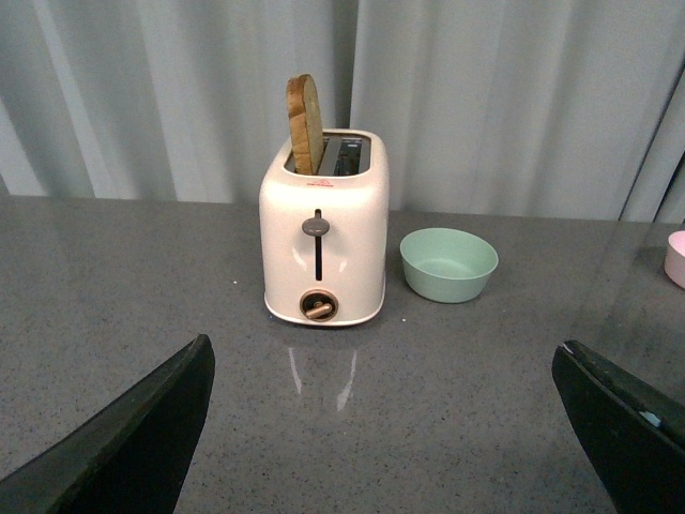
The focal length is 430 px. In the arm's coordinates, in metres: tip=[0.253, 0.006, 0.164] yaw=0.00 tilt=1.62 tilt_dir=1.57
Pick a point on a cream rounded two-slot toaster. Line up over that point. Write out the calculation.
Cream rounded two-slot toaster: pixel (324, 220)
Where the gripper would land: below the picture
Gap right in the picture: about -0.020 m
Gap up in the picture: about 0.271 m
Picture right, in the arm's axes = (cos(yaw), sin(yaw)) = (cos(0.00), sin(0.00)) = (1.000, 0.000)
Picture up, in the arm's axes = (-sin(yaw), cos(yaw)) = (0.000, 1.000)
Move = gap right * picture right + gap up * picture up = -0.020 * (1.000, 0.000) + 0.271 * (0.000, 1.000) = (-0.020, 0.271) m
Target = tip + move = (0.253, 0.006) + (-0.020, 0.271) = (0.233, 0.277) m
Length of the move = sqrt((-0.020)^2 + 0.271^2) = 0.272 m
Lined up already (within 0.02 m)? 0.272 >= 0.02, so no
